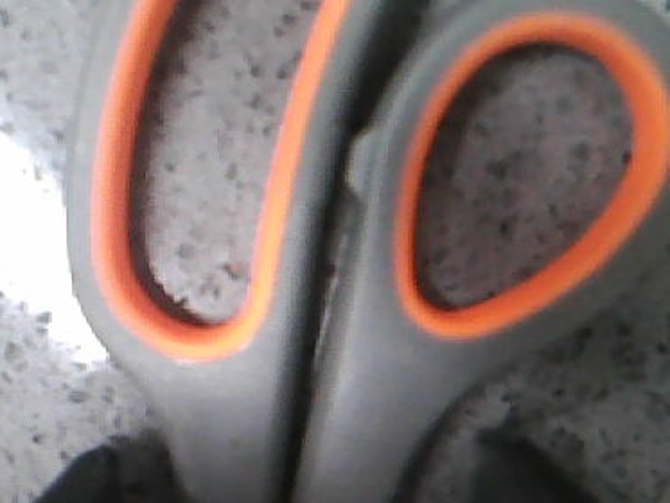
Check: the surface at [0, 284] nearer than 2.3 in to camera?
no
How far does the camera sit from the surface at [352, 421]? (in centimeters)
11.5
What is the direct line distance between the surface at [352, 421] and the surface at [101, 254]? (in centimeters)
3.9
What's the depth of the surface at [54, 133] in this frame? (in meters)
0.121
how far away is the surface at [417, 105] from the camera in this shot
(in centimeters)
11.1
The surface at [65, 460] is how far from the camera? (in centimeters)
12.4
